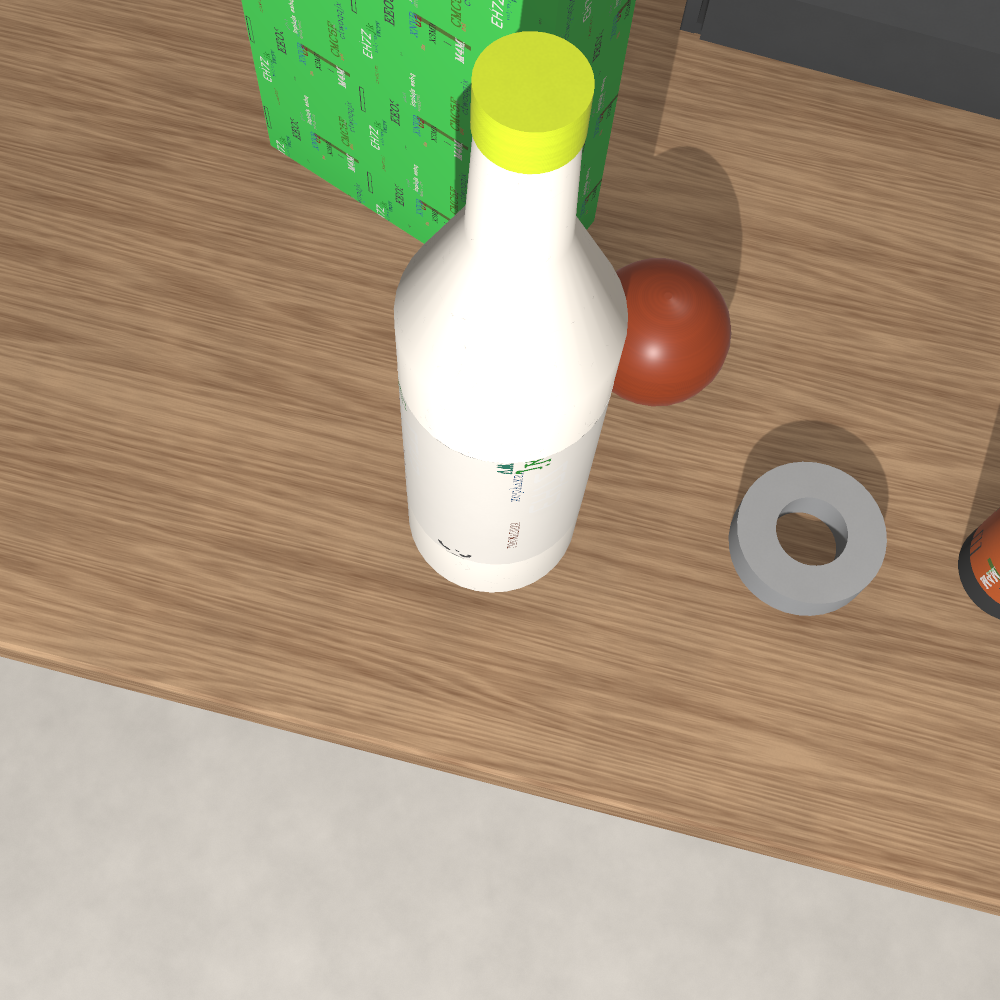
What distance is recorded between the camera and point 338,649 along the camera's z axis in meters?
0.578

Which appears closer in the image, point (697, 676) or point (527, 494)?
point (527, 494)

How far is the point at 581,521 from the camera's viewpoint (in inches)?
23.75

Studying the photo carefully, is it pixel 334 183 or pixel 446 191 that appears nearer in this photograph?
pixel 446 191

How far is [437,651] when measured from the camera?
579 millimetres

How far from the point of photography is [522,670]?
0.578m

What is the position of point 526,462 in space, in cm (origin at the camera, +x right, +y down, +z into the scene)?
(0.9, -1.3, 45.0)

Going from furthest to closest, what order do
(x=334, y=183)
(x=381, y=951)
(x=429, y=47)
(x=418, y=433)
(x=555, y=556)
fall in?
(x=381, y=951)
(x=334, y=183)
(x=555, y=556)
(x=429, y=47)
(x=418, y=433)

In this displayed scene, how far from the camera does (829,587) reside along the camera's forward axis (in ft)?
1.892

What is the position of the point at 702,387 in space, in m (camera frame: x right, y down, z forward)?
(0.090, -0.050, 0.593)

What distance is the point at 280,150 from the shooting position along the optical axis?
0.666 metres

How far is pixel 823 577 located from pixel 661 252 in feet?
0.606

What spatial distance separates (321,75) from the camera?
581 millimetres

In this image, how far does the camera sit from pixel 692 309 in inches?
22.48

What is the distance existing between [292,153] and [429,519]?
232 millimetres

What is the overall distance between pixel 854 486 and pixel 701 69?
0.814ft

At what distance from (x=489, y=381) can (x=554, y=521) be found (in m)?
0.129
